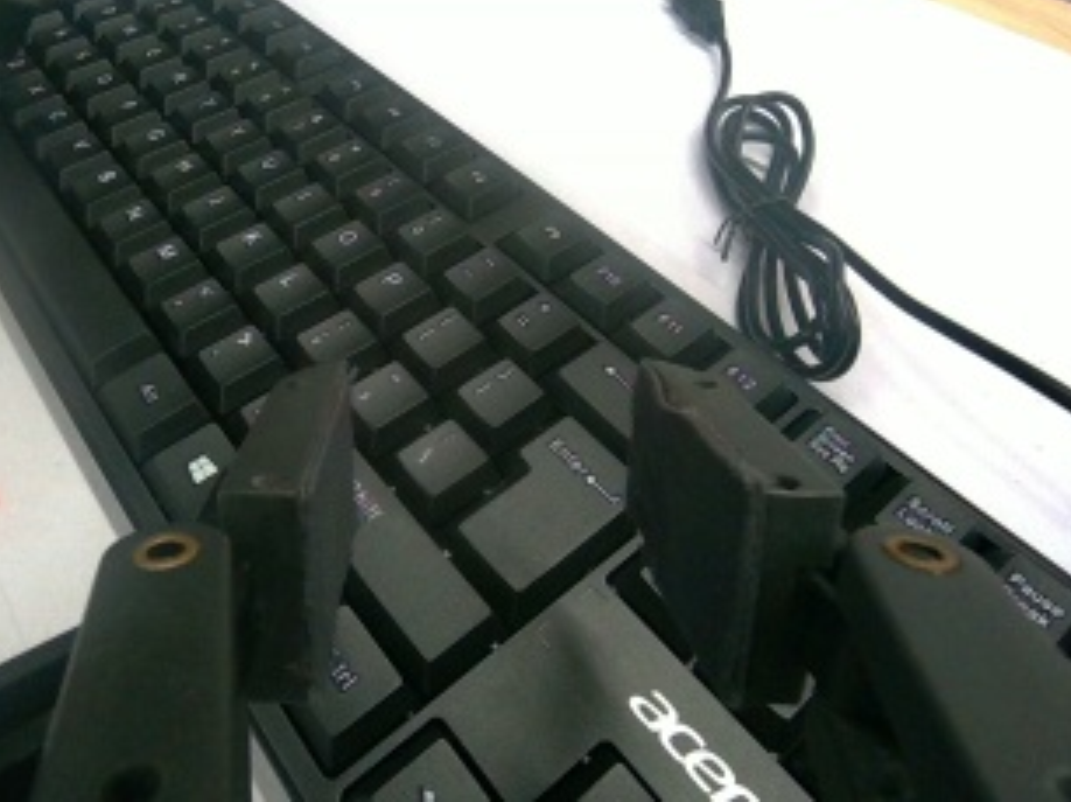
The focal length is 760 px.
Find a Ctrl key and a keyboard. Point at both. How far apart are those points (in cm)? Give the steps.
Ctrl key: at (358, 705), depth ≈ 12.0 cm
Keyboard: at (239, 215), depth ≈ 19.3 cm
Offset across the image ≈ 10.0 cm
Depth offset = 19.3 − 12.0 = 7.3 cm
Straight-line distance = √(offset across the image² + depth offset²) = √(10.0² + 7.3²) = 12.4 cm
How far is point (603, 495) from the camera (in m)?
0.14
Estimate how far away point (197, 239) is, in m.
0.19
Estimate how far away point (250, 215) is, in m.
0.19
